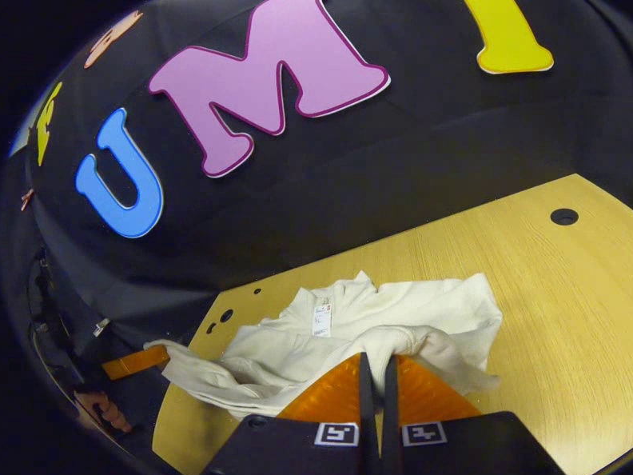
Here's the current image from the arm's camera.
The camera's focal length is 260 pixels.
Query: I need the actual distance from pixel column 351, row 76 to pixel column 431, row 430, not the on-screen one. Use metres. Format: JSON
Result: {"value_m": 0.431}
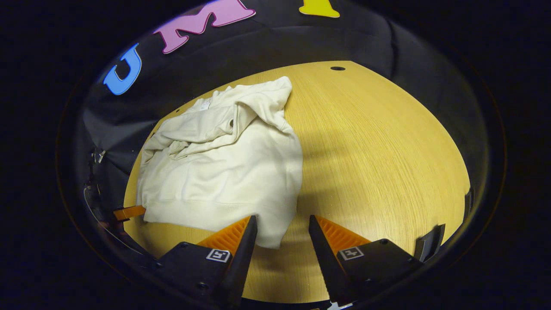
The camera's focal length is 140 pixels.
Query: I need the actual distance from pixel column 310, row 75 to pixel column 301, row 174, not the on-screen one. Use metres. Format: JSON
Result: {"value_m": 0.389}
